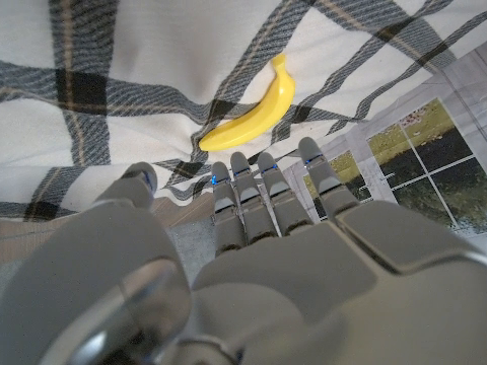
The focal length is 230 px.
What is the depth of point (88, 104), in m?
0.209
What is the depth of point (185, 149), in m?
0.338
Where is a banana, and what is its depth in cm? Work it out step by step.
Pixel: (266, 114)
Edges: (223, 149), (289, 74)
Size in the image = √((289 - 223)² + (149 - 74)²) = 100 px
True size ≈ 13.4 cm
Distance from the camera = focal length × true size / size in the image = 230 × 13.4 / 100 = 30.8 cm
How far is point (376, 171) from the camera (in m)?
0.547
